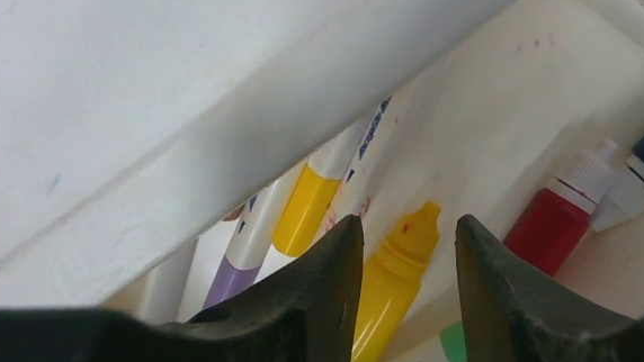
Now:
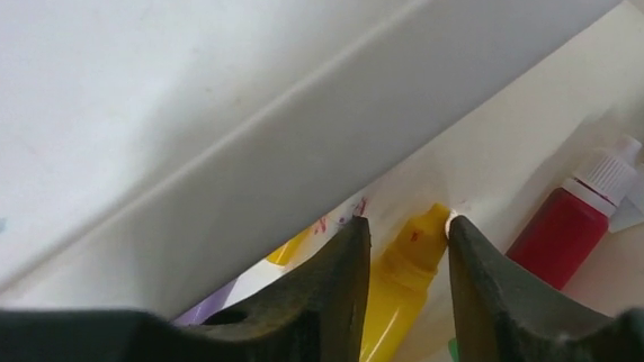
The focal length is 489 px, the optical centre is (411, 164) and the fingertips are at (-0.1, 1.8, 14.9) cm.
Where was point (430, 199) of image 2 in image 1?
[423, 196]
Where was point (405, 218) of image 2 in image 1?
[399, 214]
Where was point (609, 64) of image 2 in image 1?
[586, 73]
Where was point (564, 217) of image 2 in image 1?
[549, 215]
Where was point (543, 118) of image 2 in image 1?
[527, 124]
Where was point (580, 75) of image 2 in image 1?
[559, 84]
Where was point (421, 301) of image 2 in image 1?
[414, 291]
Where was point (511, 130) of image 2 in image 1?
[497, 135]
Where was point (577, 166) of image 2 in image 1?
[558, 168]
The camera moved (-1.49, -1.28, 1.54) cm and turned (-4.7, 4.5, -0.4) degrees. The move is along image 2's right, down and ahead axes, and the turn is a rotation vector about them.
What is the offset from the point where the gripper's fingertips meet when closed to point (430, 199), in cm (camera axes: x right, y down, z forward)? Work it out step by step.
Same point in image 1: (423, 196)
Lens distortion: small
Without the rotation = (423, 196) rotated by (4.7, -4.5, 0.4) degrees = (384, 156)
Shift in x = 384 − 430 = -46 px
Pixels from centre = 384 − 411 = -27 px
Depth = (focal length × move right − pixels from centre × move ahead) ÷ shift = (489 × (-1.49) − (-27) × 1.54) ÷ (-46) = (-728.61 − (-41.58)) ÷ (-46) = -687.03 ÷ (-46) = 14.9 cm
Right of the camera = (x − centre x) × depth ÷ focal length = (430 − 411) × 14.9 ÷ 489 = 0.6 cm
Down from the camera = (y − centre y) × depth ÷ focal length = (199 − 164) × 14.9 ÷ 489 = 1.1 cm
Offset = (right, down, depth) − fingertips = (0.6, 1.1, 14.9) − (-0.1, 1.8, 14.9) = (0.7, -0.7, 0.0) cm
Between the fingers? maybe
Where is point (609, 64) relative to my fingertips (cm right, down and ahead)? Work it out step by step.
Same point in image 1: (586, 73)
Lens distortion: small
Without the rotation = (586, 73) rotated by (4.7, -4.5, 0.4) degrees = (547, 35)
Shift in x = 547 − 609 = -62 px
Pixels from centre = 547 − 411 = 136 px
Depth = (focal length × move right − pixels from centre × move ahead) ÷ shift = (489 × (-1.49) − 136 × 1.54) ÷ (-62) = (-728.61 − 209.44) ÷ (-62) = -938.05 ÷ (-62) = 15.1 cm
Right of the camera = (x − centre x) × depth ÷ focal length = (609 − 411) × 15.1 ÷ 489 = 6.1 cm
Down from the camera = (y − centre y) × depth ÷ focal length = (64 − 164) × 15.1 ÷ 489 = -3.1 cm
Offset = (right, down, depth) − fingertips = (6.1, -3.1, 15.1) − (-0.1, 1.8, 14.9) = (6.2, -4.9, 0.2) cm
Between the fingers? no
